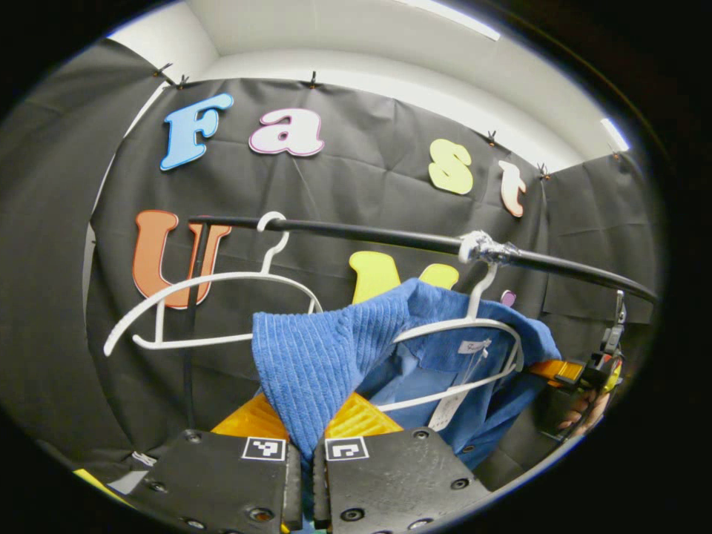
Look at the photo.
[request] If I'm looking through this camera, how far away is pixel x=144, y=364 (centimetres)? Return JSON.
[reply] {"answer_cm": 44.1}
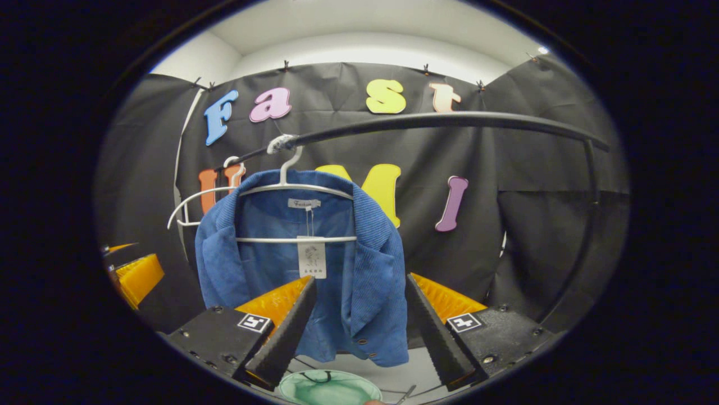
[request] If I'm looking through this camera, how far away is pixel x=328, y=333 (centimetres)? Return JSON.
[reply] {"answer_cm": 29.7}
